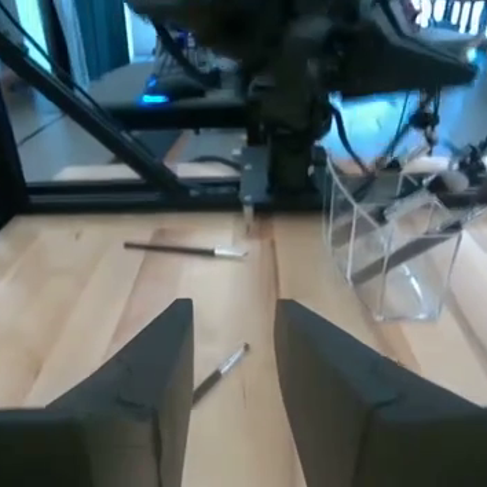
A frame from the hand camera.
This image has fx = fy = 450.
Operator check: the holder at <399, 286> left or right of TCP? Right
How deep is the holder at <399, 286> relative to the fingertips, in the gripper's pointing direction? 261 mm
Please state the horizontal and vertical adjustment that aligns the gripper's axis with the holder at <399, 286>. Right 171 mm, down 121 mm
